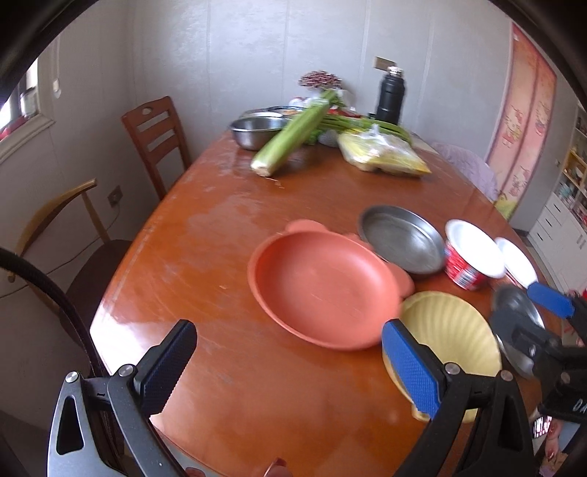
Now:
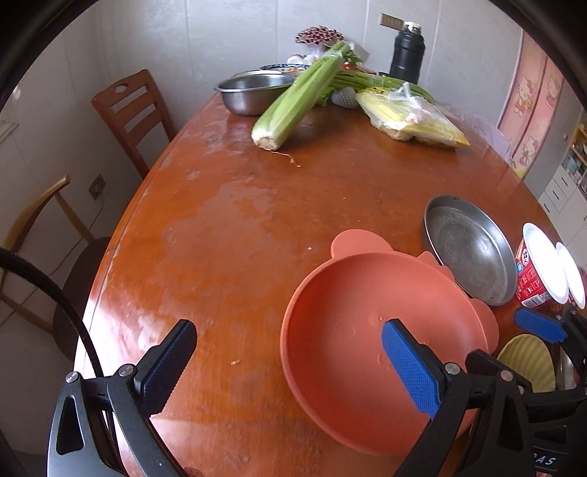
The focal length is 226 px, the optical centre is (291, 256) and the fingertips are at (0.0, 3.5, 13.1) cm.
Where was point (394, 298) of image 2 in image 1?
[327, 259]
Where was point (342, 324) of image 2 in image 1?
[291, 271]
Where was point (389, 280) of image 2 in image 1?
[324, 248]
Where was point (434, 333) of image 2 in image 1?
[357, 282]
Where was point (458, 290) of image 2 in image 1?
[374, 256]
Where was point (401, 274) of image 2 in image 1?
[332, 245]
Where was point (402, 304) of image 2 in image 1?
[333, 263]
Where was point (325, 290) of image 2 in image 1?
[279, 251]
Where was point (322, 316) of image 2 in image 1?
[278, 264]
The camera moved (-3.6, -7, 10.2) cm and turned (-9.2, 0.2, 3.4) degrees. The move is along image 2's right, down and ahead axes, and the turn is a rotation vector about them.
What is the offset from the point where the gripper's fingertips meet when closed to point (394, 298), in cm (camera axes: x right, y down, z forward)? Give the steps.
In image 1: (327, 259)
Lens distortion: small
Corrected for the turn = (327, 259) rotated by (9.2, -0.2, -3.4) degrees = (326, 220)
Shift in y = 220 - 298 = -78 px
Pixels from centre = 220 - 256 = -36 px
Depth = (focal length · move down - pixels from centre · move ahead) / shift = (226 · (-7) - (-36) · 10.2) / (-78) = (-1582 - (-367.2)) / (-78) = -1214.8 / (-78) = 15.6 cm
Right of the camera ≈ 7.9 cm
Down from the camera ≈ 3.2 cm
Offset = (right, down, depth) - fingertips = (7.9, 3.2, 15.6) - (0.0, 3.5, 13.1) = (7.9, -0.3, 2.5) cm
Would the fingertips close on that exact spot? no
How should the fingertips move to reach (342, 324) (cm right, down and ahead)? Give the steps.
In image 1: (291, 271)
Lens distortion: small
Corrected for the turn = (291, 271) rotated by (9.2, -0.2, -3.4) degrees = (290, 235)
Shift in y = 235 - 324 = -89 px
Pixels from centre = 235 - 256 = -21 px
Depth = (focal length · move down - pixels from centre · move ahead) / shift = (226 · (-7) - (-21) · 10.2) / (-89) = (-1582 - (-214.2)) / (-89) = -1367.8 / (-89) = 15.4 cm
Right of the camera ≈ 3.7 cm
Down from the camera ≈ 4.8 cm
Offset = (right, down, depth) - fingertips = (3.7, 4.8, 15.4) - (0.0, 3.5, 13.1) = (3.7, 1.3, 2.3) cm
Would the fingertips close on that exact spot? no
